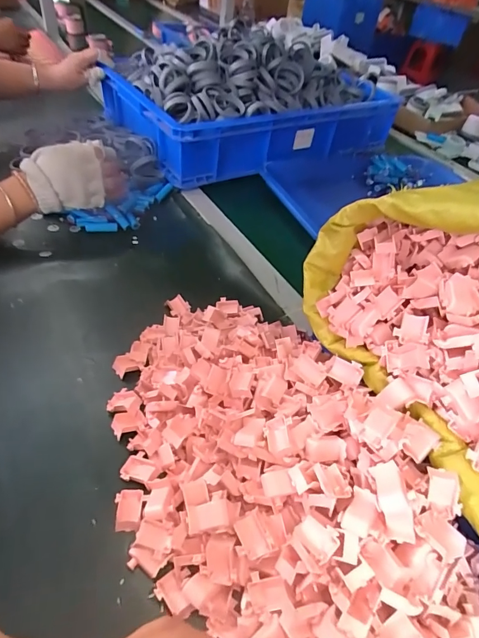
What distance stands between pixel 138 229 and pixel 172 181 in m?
0.156

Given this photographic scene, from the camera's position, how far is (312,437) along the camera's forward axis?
34.5 cm

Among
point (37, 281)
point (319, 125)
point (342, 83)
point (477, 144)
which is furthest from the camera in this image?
point (477, 144)

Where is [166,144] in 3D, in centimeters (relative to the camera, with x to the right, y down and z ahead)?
(-13.6, -32.3, 73.9)

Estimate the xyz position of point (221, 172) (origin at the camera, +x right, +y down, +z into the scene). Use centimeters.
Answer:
(-3.6, -29.2, 80.2)

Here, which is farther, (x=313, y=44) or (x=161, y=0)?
(x=161, y=0)

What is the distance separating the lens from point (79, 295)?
541mm

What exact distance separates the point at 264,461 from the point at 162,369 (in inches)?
5.88

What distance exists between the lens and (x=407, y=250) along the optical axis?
15.67 inches

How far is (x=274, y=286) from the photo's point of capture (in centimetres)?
60.4

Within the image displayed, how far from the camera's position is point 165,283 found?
581 millimetres

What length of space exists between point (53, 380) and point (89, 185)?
0.988 ft

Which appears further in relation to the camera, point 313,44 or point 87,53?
point 313,44

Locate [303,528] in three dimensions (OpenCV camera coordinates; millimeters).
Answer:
(49, 160, 309)

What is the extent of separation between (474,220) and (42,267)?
54.0cm

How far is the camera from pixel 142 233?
67.0cm

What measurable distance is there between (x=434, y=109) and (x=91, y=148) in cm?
98.9

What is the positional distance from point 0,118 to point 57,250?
19.91 inches

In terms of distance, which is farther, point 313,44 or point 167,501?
point 313,44

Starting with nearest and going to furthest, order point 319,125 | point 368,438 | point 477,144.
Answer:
point 368,438 → point 319,125 → point 477,144

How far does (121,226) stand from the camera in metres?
0.666

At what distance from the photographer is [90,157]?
0.594 meters

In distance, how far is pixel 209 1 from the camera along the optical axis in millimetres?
1739
